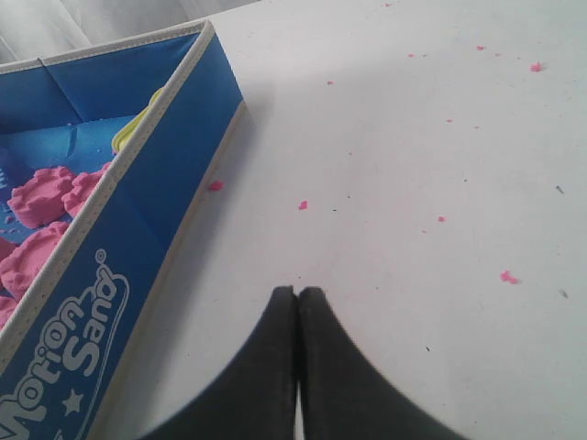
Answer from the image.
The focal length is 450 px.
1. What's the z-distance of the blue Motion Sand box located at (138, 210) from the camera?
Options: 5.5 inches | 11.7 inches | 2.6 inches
11.7 inches
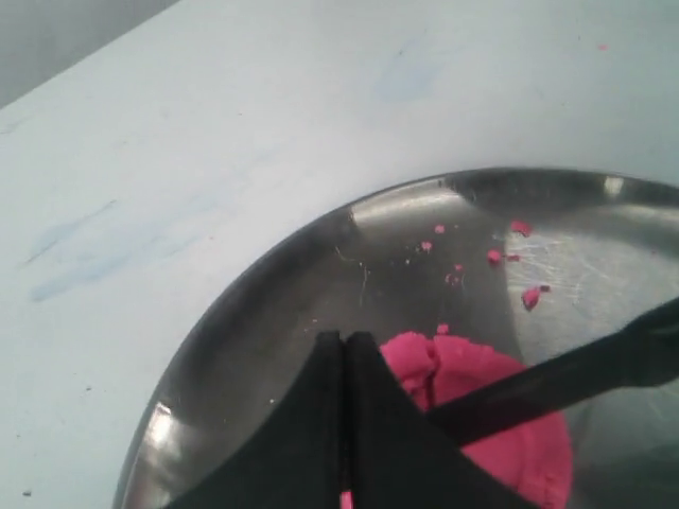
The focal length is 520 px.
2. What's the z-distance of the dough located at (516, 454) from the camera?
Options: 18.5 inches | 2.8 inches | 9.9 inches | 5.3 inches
5.3 inches
